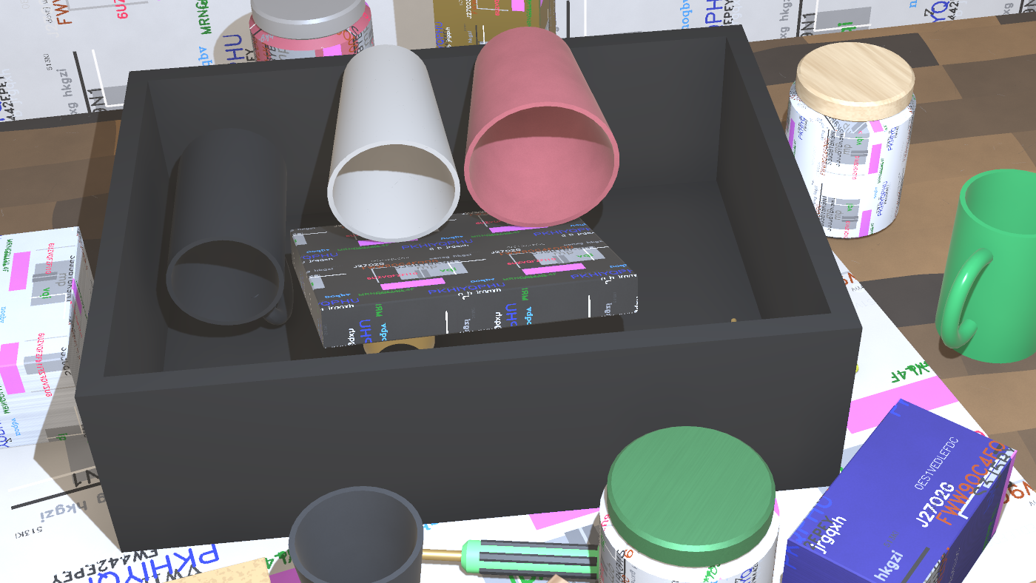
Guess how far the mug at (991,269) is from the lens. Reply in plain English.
The mug at (991,269) sits about 0.902 m away.
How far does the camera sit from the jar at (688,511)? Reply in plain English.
Around 0.728 m.
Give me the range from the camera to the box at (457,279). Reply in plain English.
Depth: 0.855 m.
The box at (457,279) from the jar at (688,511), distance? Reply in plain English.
Approximately 0.202 m.
